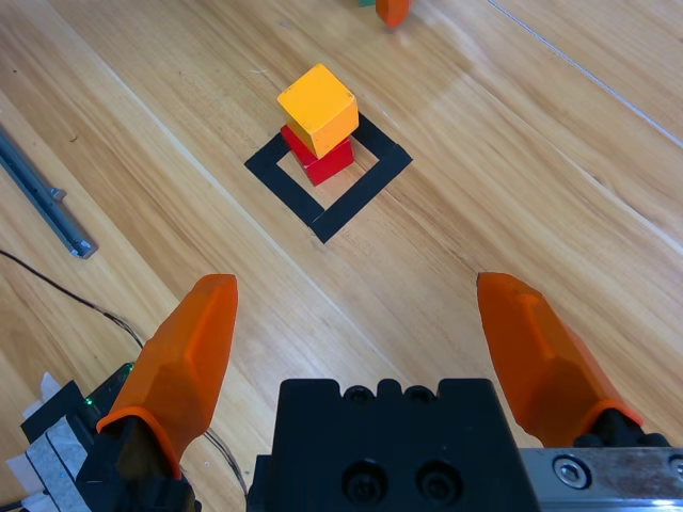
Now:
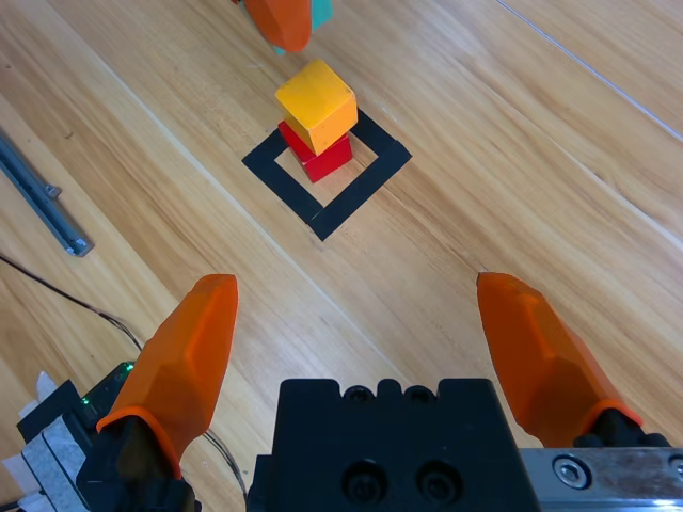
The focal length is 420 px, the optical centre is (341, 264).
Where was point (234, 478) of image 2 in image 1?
[235, 478]
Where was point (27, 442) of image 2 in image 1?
[31, 442]
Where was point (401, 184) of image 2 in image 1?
[402, 187]
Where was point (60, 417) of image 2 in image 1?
[64, 418]
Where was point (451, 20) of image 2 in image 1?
[451, 26]
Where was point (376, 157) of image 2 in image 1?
[377, 160]
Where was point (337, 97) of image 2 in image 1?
[339, 102]
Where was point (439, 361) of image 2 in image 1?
[439, 361]
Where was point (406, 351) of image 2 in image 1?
[406, 352]
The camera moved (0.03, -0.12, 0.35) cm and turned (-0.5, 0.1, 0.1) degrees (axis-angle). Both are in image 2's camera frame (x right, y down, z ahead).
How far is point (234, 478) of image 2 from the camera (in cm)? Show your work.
In image 1: (235, 478)
Lens distortion: small
Without the rotation = (235, 478) rotated by (0.5, -0.1, -0.1) degrees = (235, 474)
Disparity in y = 474 - 478 = -4 px, too small to triangulate
Depth by eye: about 31.4 cm
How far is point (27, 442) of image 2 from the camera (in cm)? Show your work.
In image 1: (31, 442)
Lens distortion: small
Without the rotation = (31, 442) rotated by (0.5, -0.1, -0.1) degrees = (31, 438)
Disparity in x = 31 - 27 = 4 px, too small to triangulate
Depth by eye: about 33.5 cm
